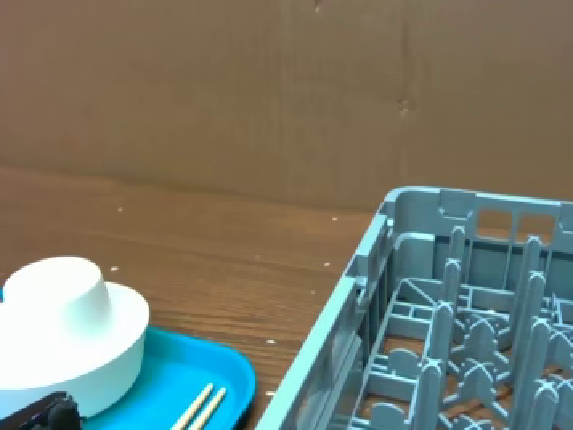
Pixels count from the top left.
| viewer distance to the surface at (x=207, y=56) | 64.7 centimeters |
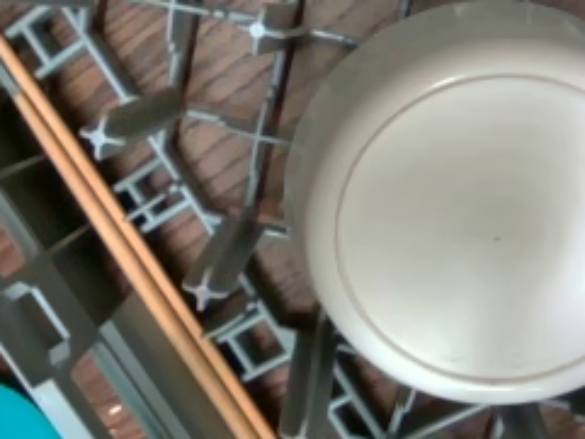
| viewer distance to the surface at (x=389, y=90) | 20.4 centimeters |
